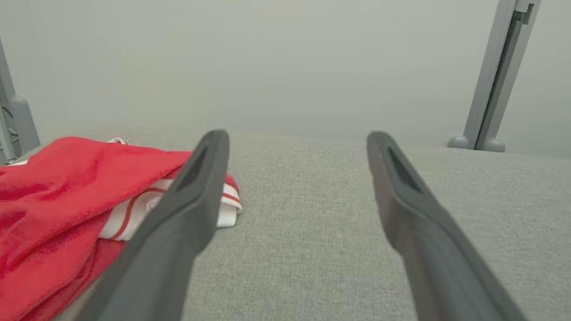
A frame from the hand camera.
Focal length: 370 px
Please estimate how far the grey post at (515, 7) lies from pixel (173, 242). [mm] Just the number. 699
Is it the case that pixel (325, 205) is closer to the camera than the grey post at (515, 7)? Yes
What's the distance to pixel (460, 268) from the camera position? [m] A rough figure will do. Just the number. 0.07
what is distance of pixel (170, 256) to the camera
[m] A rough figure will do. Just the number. 0.07
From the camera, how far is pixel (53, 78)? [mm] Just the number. 779
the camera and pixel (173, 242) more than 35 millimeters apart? Yes
